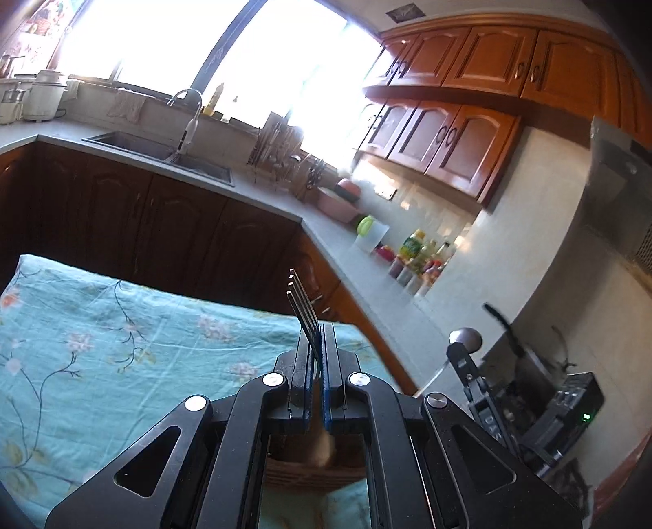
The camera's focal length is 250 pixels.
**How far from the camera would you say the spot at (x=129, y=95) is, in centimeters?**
The depth is 89.0 centimeters.

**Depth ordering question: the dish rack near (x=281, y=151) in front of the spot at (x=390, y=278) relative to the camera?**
No.

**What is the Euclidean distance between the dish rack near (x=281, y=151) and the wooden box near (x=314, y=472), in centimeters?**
140.4 centimeters or so.

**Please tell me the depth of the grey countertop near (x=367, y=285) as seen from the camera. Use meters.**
About 0.807 meters.

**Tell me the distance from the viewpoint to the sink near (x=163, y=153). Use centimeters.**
101.3 centimeters, roughly.

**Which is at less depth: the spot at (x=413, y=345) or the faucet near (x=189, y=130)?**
The spot at (x=413, y=345) is closest.

